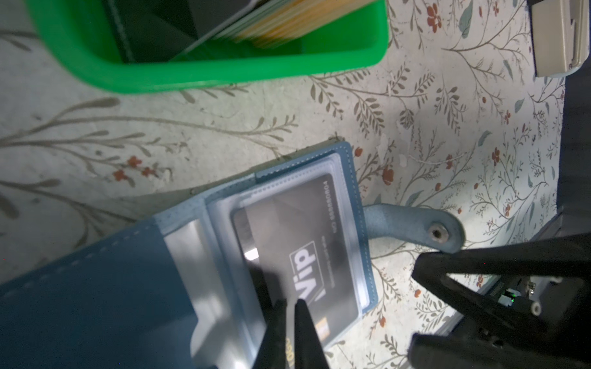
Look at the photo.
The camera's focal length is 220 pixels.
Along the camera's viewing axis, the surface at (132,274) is 6.6 cm out.
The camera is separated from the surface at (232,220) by 8.8 cm.
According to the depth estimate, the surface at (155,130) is 8.0 cm from the camera.
